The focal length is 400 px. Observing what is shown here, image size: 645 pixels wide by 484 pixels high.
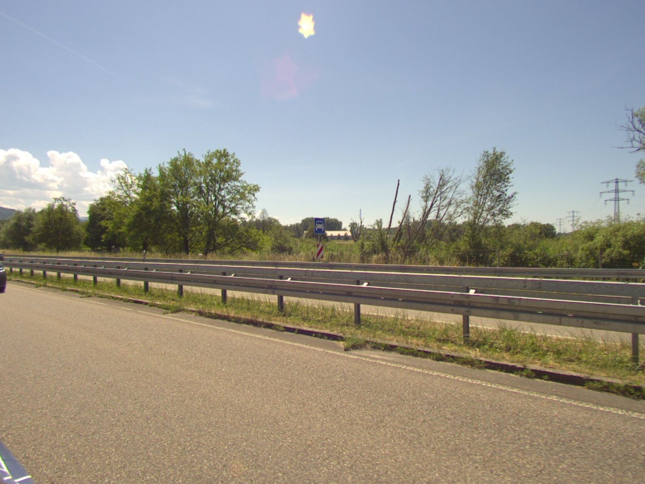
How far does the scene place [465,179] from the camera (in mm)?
30363

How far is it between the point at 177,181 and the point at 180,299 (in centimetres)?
3578

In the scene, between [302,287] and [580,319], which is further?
[302,287]

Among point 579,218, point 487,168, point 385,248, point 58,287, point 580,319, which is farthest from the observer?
point 579,218

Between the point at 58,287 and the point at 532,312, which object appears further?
the point at 58,287

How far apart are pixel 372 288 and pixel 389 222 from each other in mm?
24255

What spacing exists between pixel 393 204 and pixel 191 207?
21596mm

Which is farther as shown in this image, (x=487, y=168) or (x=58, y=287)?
(x=487, y=168)

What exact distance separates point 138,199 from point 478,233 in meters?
43.6

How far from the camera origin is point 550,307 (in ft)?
16.9

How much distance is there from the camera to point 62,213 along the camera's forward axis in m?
76.0

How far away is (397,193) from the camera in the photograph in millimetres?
30507

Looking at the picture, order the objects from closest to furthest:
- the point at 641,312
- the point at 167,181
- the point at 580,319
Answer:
1. the point at 641,312
2. the point at 580,319
3. the point at 167,181

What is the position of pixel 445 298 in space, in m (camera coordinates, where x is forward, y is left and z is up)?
(6.00, -1.81, -0.80)

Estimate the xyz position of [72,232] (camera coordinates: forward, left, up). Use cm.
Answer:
(7553, 4739, 178)

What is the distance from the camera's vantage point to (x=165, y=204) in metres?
47.8

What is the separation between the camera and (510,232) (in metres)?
27.8

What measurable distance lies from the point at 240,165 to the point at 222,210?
20.7 feet

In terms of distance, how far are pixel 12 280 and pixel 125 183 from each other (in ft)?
120

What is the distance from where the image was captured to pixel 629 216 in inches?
1196

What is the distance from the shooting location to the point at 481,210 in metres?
27.4

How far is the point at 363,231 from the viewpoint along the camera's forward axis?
31.6 meters

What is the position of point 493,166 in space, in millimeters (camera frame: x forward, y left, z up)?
(27276, -11372, 4876)
